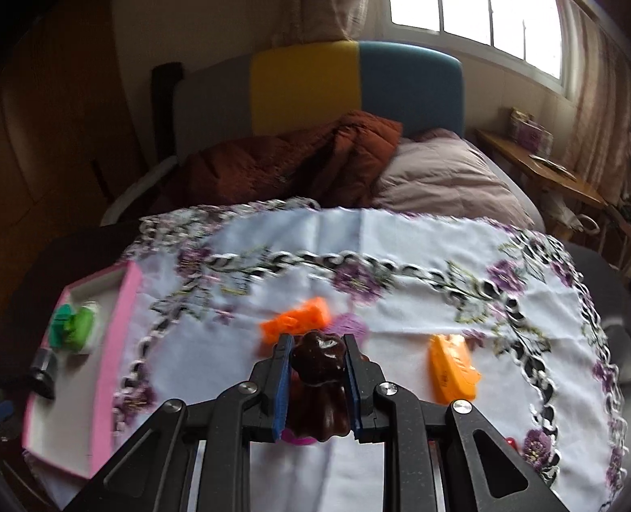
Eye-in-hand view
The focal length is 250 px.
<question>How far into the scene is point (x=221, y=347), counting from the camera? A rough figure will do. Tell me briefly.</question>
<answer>22 centimeters, roughly.</answer>
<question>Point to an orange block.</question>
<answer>(x=297, y=320)</answer>
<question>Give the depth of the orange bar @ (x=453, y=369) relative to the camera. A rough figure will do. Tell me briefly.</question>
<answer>About 17 centimeters from the camera.</answer>
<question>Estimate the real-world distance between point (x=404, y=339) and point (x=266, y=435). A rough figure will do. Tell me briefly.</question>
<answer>About 19 centimeters apart.</answer>
